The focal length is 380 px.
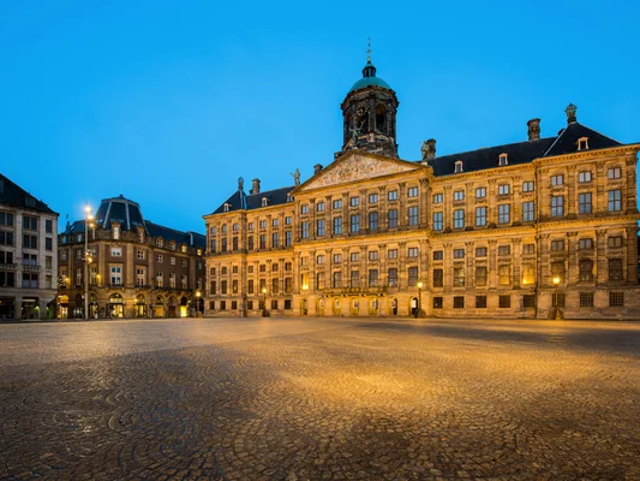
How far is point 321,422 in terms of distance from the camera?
5871 millimetres

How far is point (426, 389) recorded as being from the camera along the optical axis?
8.18m

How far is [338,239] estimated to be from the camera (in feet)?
190

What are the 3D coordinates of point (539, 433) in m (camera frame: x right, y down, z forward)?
(3.19, 2.80, 5.57)

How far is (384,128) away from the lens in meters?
62.9

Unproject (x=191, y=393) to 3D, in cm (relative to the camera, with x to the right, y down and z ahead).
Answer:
(-260, 310, 753)

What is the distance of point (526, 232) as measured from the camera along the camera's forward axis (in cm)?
4931

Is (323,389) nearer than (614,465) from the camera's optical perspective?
No

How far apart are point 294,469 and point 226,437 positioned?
1402 mm

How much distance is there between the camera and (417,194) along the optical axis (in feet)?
175

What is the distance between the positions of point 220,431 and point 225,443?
468 mm

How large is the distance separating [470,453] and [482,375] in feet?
17.8

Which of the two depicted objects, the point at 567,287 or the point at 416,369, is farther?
the point at 567,287

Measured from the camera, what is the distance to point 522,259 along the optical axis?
4936cm

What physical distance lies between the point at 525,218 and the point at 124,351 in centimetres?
4998

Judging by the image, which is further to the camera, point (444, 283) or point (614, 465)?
point (444, 283)

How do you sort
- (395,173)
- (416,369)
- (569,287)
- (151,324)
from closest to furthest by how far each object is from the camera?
(416,369) < (151,324) < (569,287) < (395,173)

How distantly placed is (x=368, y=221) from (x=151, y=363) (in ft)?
158

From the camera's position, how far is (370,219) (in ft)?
188

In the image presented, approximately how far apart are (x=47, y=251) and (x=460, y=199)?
61532 millimetres

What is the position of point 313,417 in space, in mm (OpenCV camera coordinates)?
(-100, 2876, 6110)

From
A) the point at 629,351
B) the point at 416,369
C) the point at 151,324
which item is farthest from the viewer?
the point at 151,324

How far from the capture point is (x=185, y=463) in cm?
440
